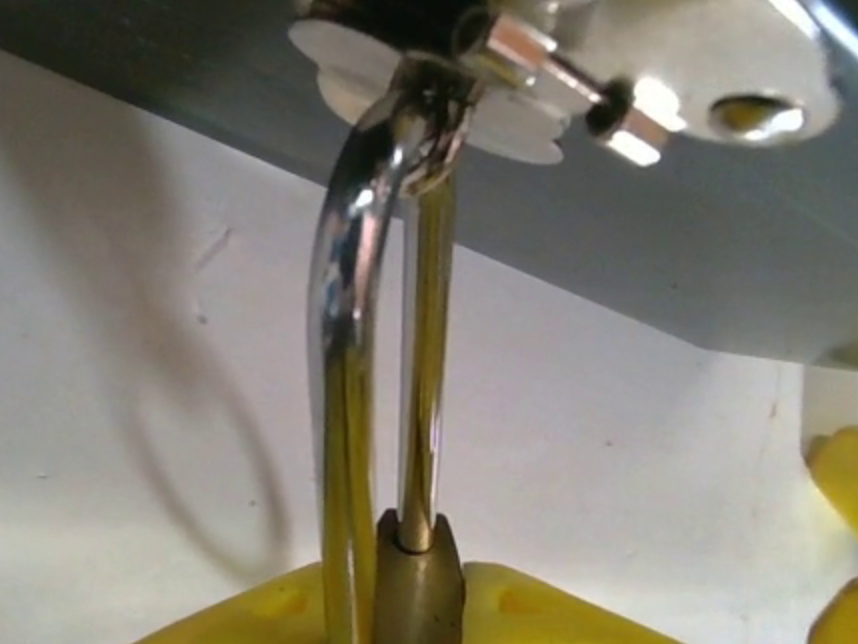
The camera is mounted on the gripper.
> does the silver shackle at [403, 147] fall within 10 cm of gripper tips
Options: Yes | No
Yes
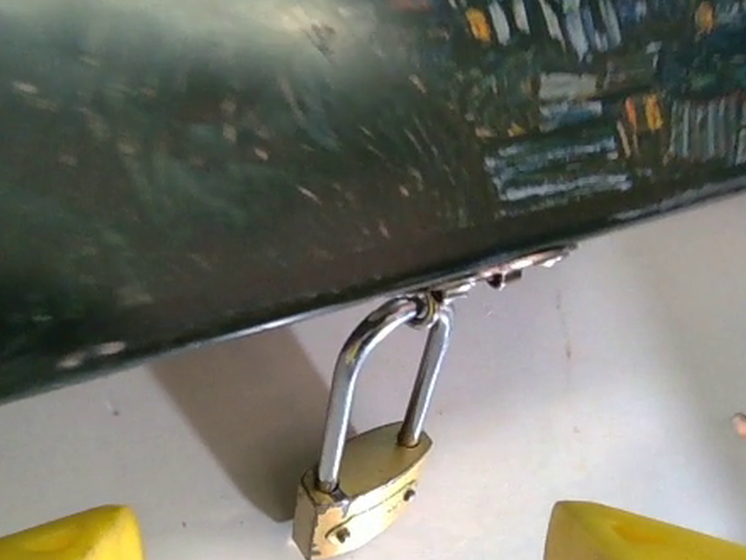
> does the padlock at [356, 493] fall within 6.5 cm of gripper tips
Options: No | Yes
Yes
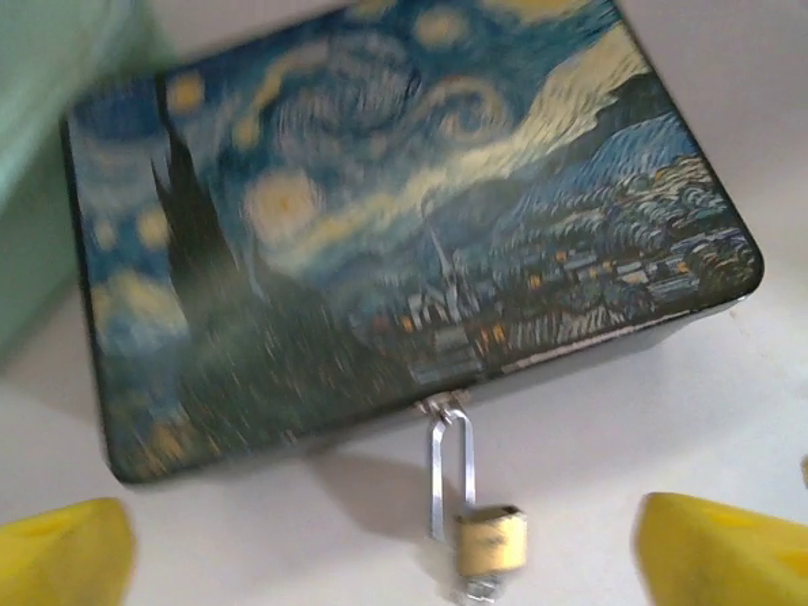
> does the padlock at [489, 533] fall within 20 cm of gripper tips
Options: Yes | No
Yes
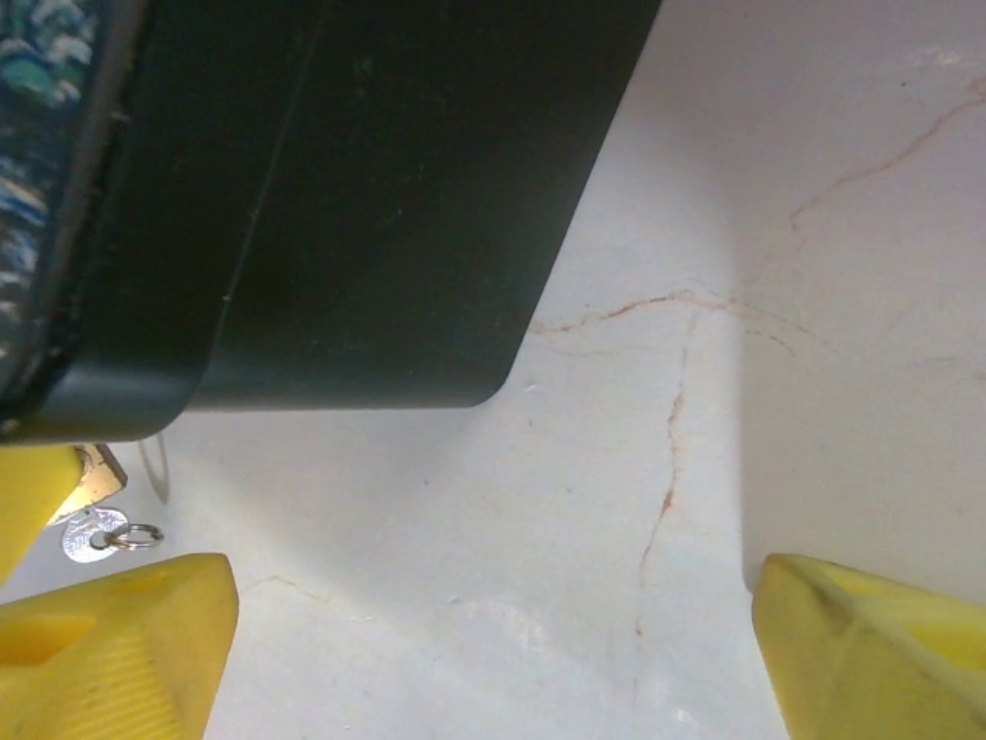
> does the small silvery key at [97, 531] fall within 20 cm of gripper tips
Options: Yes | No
Yes
